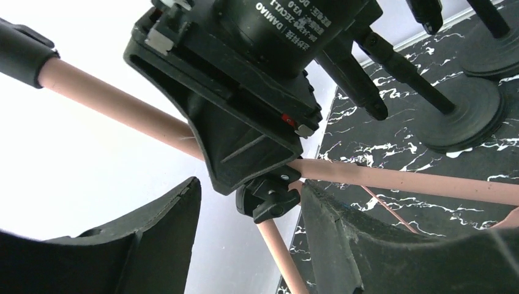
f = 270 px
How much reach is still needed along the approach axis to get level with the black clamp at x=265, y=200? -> about 1 centimetre
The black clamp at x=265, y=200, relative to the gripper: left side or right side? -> right
